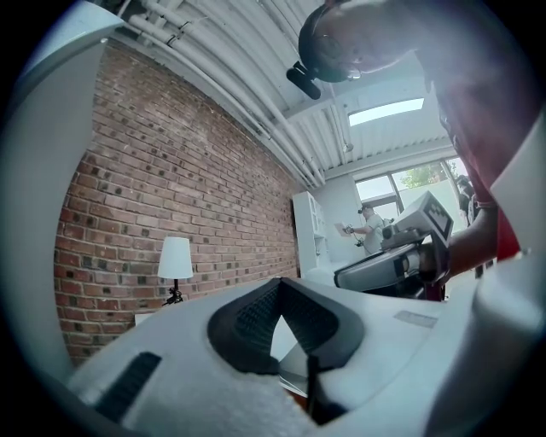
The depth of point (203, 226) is 31 in.
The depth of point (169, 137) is 25 in.
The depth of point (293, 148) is 73 in.
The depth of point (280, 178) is 77 in.
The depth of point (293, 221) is 79 in.
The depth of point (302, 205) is 76 in.
